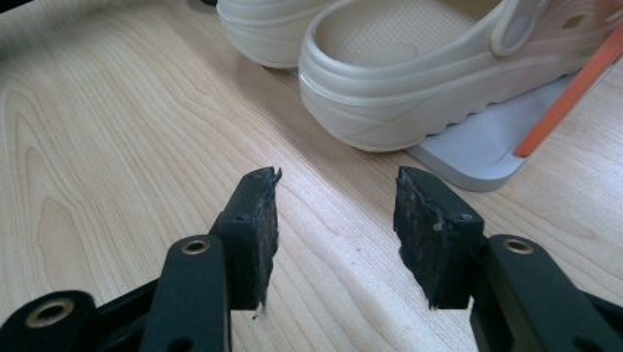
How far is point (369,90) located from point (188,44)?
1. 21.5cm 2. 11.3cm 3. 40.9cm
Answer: 1. 21.5cm
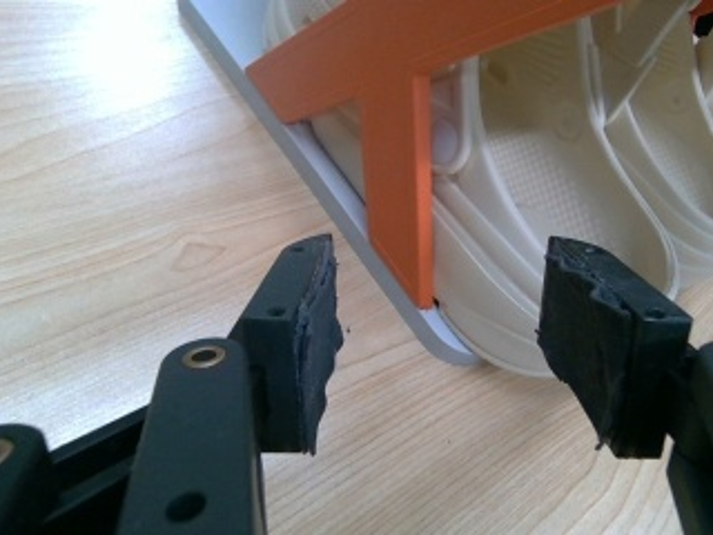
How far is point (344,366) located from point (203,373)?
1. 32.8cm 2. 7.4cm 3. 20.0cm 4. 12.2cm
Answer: 4. 12.2cm
